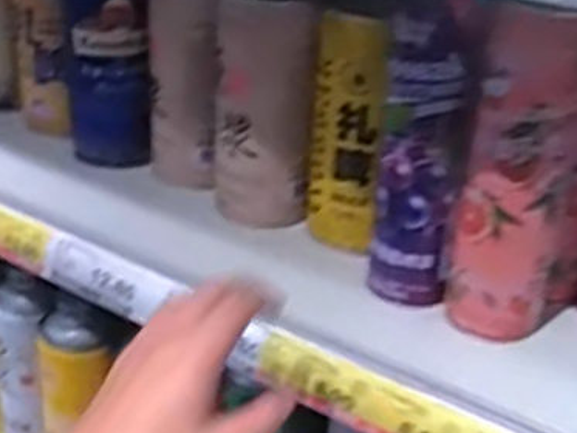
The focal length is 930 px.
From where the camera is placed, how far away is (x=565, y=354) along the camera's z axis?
2.176ft

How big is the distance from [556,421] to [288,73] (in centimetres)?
33.3

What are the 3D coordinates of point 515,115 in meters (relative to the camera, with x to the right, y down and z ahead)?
(0.139, -0.062, 0.591)

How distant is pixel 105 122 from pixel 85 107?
24 millimetres

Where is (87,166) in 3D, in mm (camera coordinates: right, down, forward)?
(-195, -49, 891)

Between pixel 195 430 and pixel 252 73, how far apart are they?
1.186 ft

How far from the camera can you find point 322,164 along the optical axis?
752 mm

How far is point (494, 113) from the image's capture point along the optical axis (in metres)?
0.600

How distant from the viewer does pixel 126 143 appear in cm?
88.3

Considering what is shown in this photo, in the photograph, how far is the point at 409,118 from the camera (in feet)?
2.095

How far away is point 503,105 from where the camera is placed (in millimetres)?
593

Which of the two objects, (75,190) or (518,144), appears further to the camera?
(75,190)

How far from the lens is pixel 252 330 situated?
0.677 meters

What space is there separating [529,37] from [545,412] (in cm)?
23.3

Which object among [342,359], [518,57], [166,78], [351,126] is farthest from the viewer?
[166,78]

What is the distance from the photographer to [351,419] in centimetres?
63.3

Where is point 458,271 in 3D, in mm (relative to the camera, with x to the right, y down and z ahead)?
(118, 39, 660)

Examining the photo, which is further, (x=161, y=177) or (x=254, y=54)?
(x=161, y=177)

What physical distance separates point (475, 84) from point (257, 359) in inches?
9.52

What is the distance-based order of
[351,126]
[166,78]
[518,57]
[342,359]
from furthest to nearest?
[166,78] > [351,126] > [342,359] > [518,57]

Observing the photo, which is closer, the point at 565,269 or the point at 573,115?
the point at 573,115

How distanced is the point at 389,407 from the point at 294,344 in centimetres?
8.3

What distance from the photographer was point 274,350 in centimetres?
66.5
